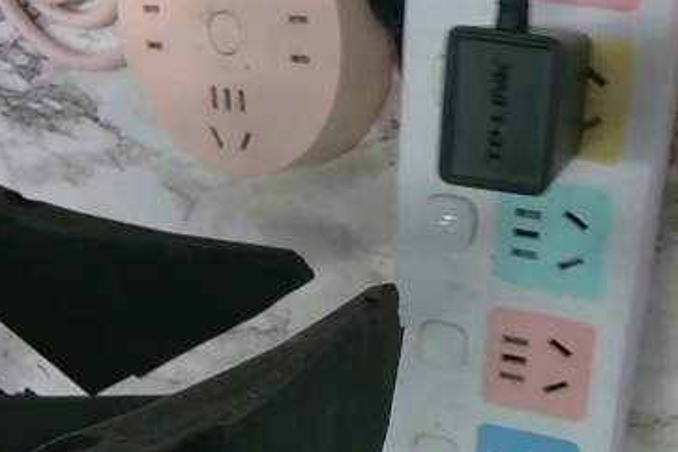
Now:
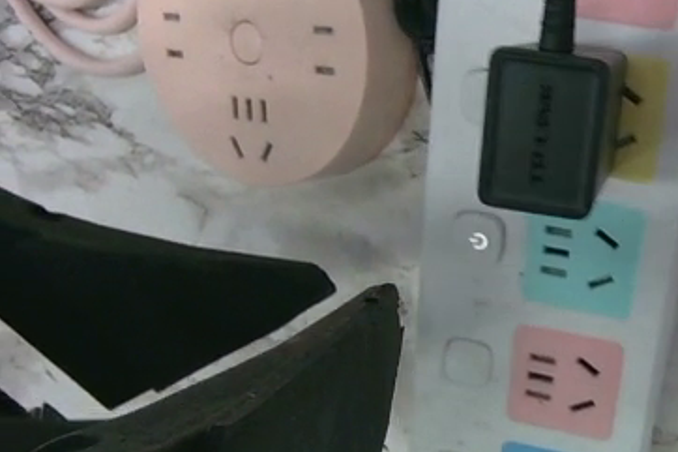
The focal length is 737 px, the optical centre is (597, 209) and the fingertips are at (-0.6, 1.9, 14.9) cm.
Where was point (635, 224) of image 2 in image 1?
[604, 205]
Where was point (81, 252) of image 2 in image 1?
[58, 238]
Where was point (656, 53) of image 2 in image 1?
[619, 35]
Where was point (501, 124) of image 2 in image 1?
[458, 102]
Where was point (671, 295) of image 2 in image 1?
[642, 276]
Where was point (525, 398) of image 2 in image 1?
[499, 380]
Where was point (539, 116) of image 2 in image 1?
[496, 95]
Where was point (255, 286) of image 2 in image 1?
[236, 273]
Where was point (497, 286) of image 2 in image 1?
[469, 268]
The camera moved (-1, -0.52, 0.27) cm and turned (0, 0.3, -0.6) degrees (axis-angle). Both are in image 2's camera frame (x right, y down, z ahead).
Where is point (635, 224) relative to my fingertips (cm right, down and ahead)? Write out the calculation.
Match in image 1: (604, 205)
Lens distortion: small
Without the rotation = (604, 205) rotated by (0, -0.3, 0.6) degrees = (600, 205)
Parallax in x = 600 - 635 = -35 px
Pixels from centre = 600 - 597 = 3 px
Depth = (focal length * move right - pixels from centre * move ahead) / parallax = (737 * (-1) - 3 * 0.27) / (-35) = (-737 - 0.81) / (-35) = -737.81 / (-35) = 21.1 cm
Right of the camera = (x - centre x) * depth / focal length = (635 - 597) * 21.1 / 737 = 1.1 cm
Down from the camera = (y - centre y) * depth / focal length = (224 - 209) * 21.1 / 737 = 0.4 cm
From the fingertips = (right, down, depth) - fingertips = (1.1, 0.4, 21.1) - (-0.6, 1.9, 14.9) = (1.7, -1.5, 6.2) cm
Between the fingers? no
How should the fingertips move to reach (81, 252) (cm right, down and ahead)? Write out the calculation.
Match in image 1: (58, 238)
Lens distortion: small
Without the rotation = (58, 238) rotated by (0, -0.3, 0.6) degrees = (52, 232)
Parallax in x = 52 - 81 = -29 px
Pixels from centre = 52 - 597 = -545 px
Depth = (focal length * move right - pixels from centre * move ahead) / parallax = (737 * (-1) - (-545) * 0.27) / (-29) = (-737 - (-147.15)) / (-29) = -589.85 / (-29) = 20.3 cm
Right of the camera: about -14.4 cm
Down from the camera: about 1.2 cm
From the fingertips = (right, down, depth) - fingertips = (-14.4, 1.2, 20.3) - (-0.6, 1.9, 14.9) = (-13.8, -0.7, 5.4) cm
Between the fingers? no
